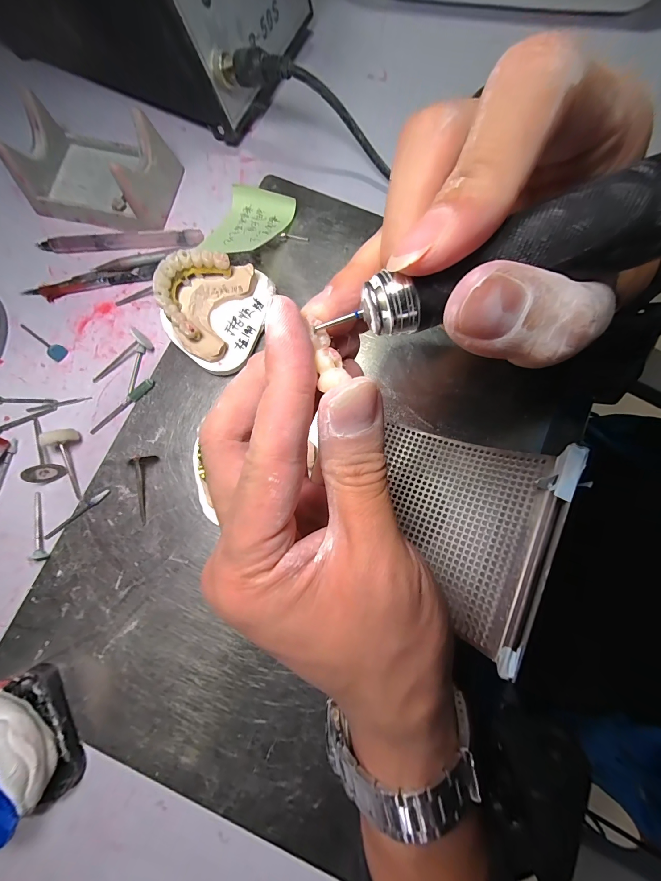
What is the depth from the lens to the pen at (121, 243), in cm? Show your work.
Opposite edges: (38, 246), (203, 238)
Physical size across the view ≈ 12.3 cm
Size in pixels = √((203 − 38)² + (246 − 238)²) = 165 px
Focal length ≈ 320 px
Depth = focal length × physical size / size in pixels = 320 × 12.3 / 165 = 23.9 cm
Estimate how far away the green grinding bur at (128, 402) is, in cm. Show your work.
Opposite edges: (90, 433), (154, 380)
Physical size across the view ≈ 5.6 cm
Size in pixels = √((154 − 90)² + (433 − 380)²) = 83 px
Depth = focal length × physical size / size in pixels = 320 × 5.6 / 83 = 21.6 cm
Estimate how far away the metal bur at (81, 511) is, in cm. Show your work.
Opposite edges: (45, 535), (109, 489)
Physical size across the view ≈ 5.1 cm
Size in pixels = √((109 − 45)² + (535 − 489)²) = 79 px
Depth = focal length × physical size / size in pixels = 320 × 5.1 / 79 = 20.7 cm
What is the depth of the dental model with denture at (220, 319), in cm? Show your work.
Opposite edges: (151, 287), (263, 328)
Physical size across the view ≈ 8.0 cm
Size in pixels = √((263 − 151)² + (328 − 287)²) = 119 px
Depth = focal length × physical size / size in pixels = 320 × 8.0 / 119 = 21.5 cm
